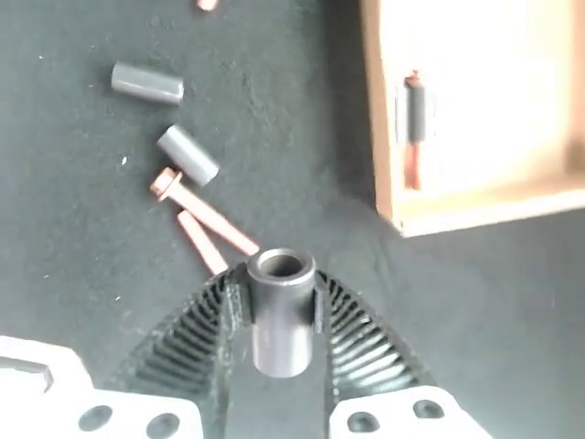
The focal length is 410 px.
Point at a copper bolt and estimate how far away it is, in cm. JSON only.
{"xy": [167, 185], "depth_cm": 24.3}
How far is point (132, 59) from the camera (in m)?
0.233
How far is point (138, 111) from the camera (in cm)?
24.1
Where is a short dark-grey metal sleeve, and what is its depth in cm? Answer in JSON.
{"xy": [279, 290], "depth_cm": 11.5}
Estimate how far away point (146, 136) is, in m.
0.245
